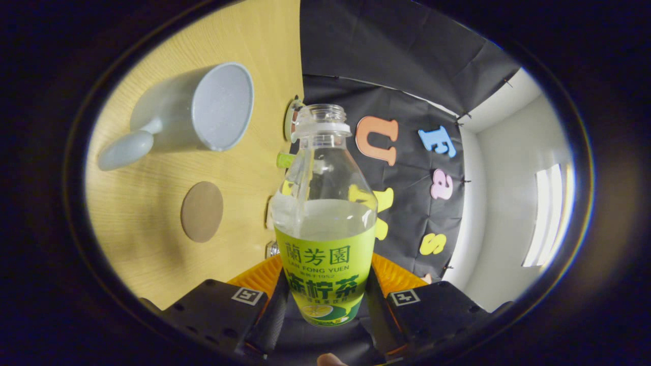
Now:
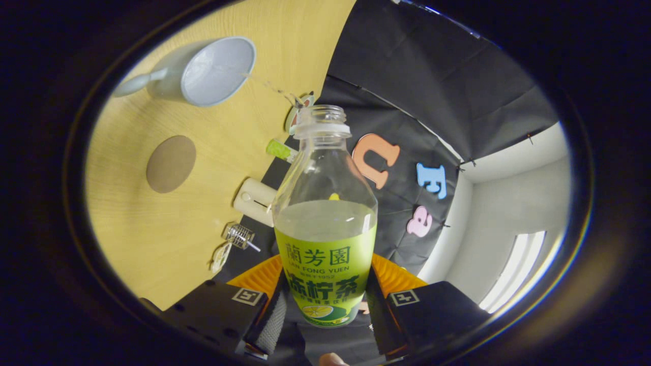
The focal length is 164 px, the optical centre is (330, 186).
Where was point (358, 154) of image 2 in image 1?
[360, 139]
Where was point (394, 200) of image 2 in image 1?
[410, 171]
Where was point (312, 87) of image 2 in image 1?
[294, 91]
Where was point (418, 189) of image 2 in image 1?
[428, 154]
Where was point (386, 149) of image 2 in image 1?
[385, 126]
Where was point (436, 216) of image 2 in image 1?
[454, 175]
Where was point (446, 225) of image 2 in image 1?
[467, 181]
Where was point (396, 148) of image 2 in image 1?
[394, 123]
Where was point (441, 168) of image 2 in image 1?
[441, 128]
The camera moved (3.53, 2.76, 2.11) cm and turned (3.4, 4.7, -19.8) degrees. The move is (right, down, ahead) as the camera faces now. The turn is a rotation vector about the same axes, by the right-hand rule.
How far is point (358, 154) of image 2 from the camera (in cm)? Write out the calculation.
Match in image 1: (360, 139)
Lens distortion: too large to triangulate
Depth by eye ≈ 90.0 cm
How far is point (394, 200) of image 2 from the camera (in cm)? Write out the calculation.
Match in image 1: (410, 171)
Lens distortion: too large to triangulate
Depth by eye ≈ 96.2 cm
